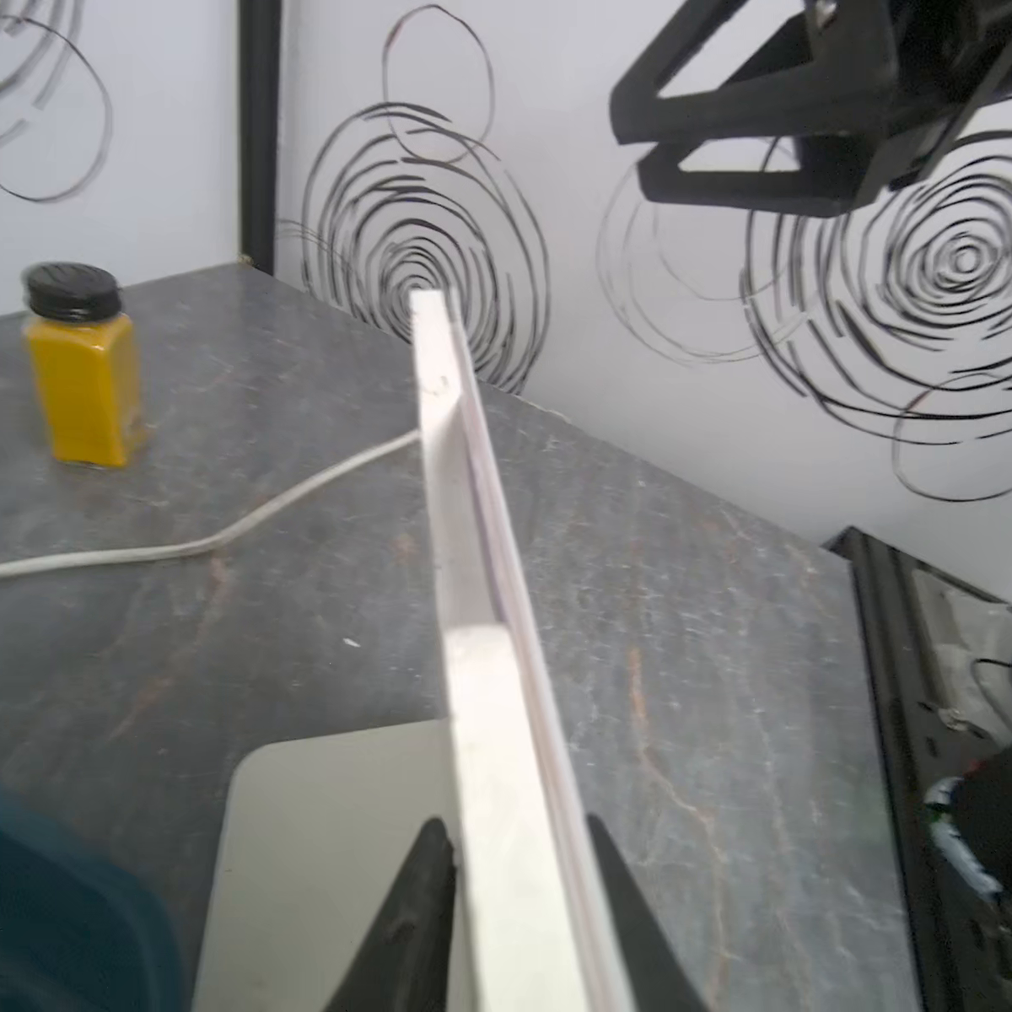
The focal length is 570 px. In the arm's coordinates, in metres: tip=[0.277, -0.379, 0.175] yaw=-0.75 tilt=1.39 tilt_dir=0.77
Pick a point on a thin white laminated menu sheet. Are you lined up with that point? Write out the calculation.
Thin white laminated menu sheet: at (546, 957)
Where the gripper would land if it went straight down: (510, 831)
Offset right in the picture ≈ -0.004 m
Offset up in the picture ≈ -0.024 m
Picture right, in the arm's axes = (cos(yaw), sin(yaw)) = (cos(-0.75), sin(-0.75)) = (0.732, -0.682)
Picture up, in the arm's axes = (-sin(yaw), cos(yaw)) = (0.682, 0.732)
Move = offset right × picture right + offset up × picture up = -0.004 × (0.732, -0.682) + (-0.024) × (0.682, 0.732) = (-0.019, -0.015) m
Target = tip + move = (0.277, -0.379) + (-0.019, -0.015) = (0.258, -0.394) m
Length of the move = √((-0.019)² + (-0.015)²) = 0.024 m
Lined up (within 0.02 m)? 0.024 ≥ 0.02, so no
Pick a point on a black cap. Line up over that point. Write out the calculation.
Black cap: at (73, 293)
Where the gripper would land if it went straight down: (510, 831)
Offset right in the picture ≈ -0.223 m
Offset up in the picture ≈ 0.257 m
Picture right, in the arm's axes = (cos(yaw), sin(yaw)) = (cos(-0.75), sin(-0.75)) = (0.732, -0.682)
Picture up, in the arm's axes = (-sin(yaw), cos(yaw)) = (0.682, 0.732)
Move = offset right × picture right + offset up × picture up = -0.223 × (0.732, -0.682) + 0.257 × (0.682, 0.732) = (0.012, 0.340) m
Target = tip + move = (0.277, -0.379) + (0.012, 0.340) = (0.289, -0.039) m
Length of the move = √(0.012² + 0.340²) = 0.340 m
Lined up before moving (within 0.02 m)? 0.340 ≥ 0.02, so no
